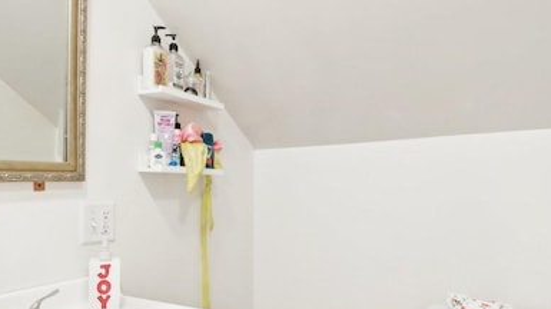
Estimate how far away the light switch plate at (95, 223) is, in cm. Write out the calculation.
Edge pixels: (97, 201), (97, 244)
Actual size: about 12.5 cm
Size in the image = 244 - 201 = 43 px
Focal length: about 440 px
Distance from the camera = focal length * actual size / size in the image = 440 * 12.5 / 43 = 127.9 cm
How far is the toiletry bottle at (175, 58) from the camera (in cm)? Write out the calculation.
Edge pixels: (175, 34), (176, 88)
Actual size: about 18.9 cm
Size in the image = sqrt((176 - 175)^2 + (88 - 34)^2) = 54 px
Distance from the camera = focal length * actual size / size in the image = 440 * 18.9 / 54 = 154.0 cm
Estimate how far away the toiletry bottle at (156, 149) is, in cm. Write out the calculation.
Edge pixels: (156, 134), (156, 170)
Actual size: about 11.7 cm
Size in the image = 170 - 134 = 36 px
Distance from the camera = focal length * actual size / size in the image = 440 * 11.7 / 36 = 143.0 cm
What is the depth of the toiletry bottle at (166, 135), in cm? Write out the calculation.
Edge pixels: (165, 110), (167, 165)
Actual size: about 18.3 cm
Size in the image = sqrt((167 - 165)^2 + (165 - 110)^2) = 55 px
Distance from the camera = focal length * actual size / size in the image = 440 * 18.3 / 55 = 146.4 cm
